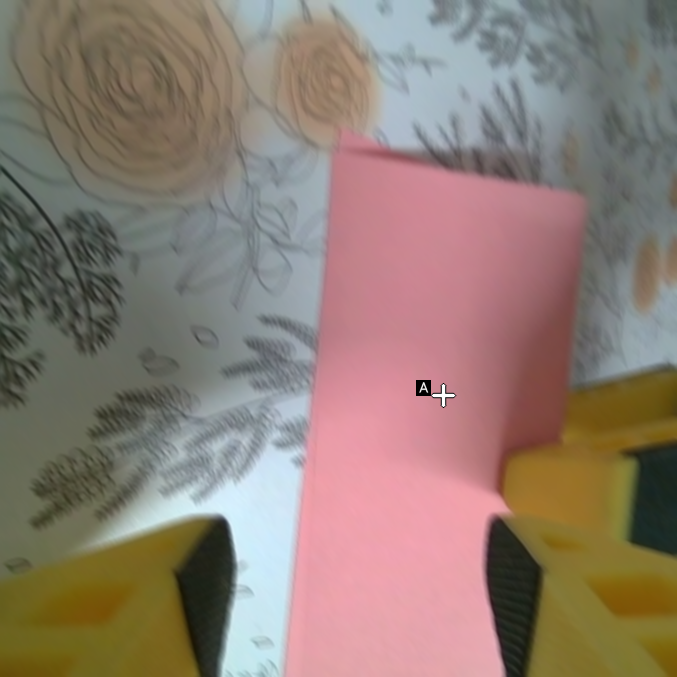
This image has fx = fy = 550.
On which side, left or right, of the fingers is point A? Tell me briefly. My answer: right.
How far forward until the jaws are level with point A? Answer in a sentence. It's 6.0 centimeters.
